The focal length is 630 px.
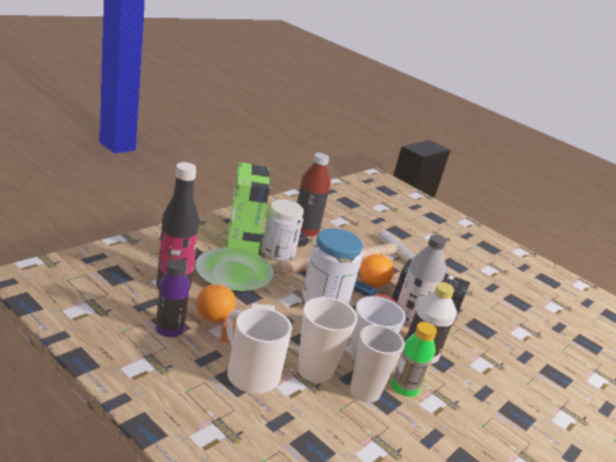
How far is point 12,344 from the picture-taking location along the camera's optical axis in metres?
1.947

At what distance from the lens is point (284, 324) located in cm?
93.7

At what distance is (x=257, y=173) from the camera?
1.238m

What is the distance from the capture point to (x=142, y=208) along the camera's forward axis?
2826 millimetres

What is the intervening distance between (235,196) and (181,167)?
202 millimetres

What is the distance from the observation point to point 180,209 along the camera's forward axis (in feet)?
3.366

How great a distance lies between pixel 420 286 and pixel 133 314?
1.610ft

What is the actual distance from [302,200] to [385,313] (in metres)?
0.385

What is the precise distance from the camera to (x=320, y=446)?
85.8 centimetres

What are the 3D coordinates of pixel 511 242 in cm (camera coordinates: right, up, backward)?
(51.4, -2.9, -155.5)

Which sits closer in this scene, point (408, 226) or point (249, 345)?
point (249, 345)

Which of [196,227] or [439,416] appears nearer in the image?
[439,416]

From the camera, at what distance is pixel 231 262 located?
3.981 ft

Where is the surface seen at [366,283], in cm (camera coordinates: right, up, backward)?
(11.8, -10.5, -125.2)

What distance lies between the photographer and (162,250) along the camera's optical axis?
1064 mm

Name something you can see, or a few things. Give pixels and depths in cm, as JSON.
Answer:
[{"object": "bottle", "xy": [314, 194], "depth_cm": 132.4}, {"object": "jar", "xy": [282, 230], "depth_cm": 121.9}, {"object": "mug", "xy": [254, 355], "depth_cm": 88.9}]

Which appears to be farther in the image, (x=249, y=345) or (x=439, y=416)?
(x=439, y=416)

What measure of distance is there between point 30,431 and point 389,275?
1104 mm
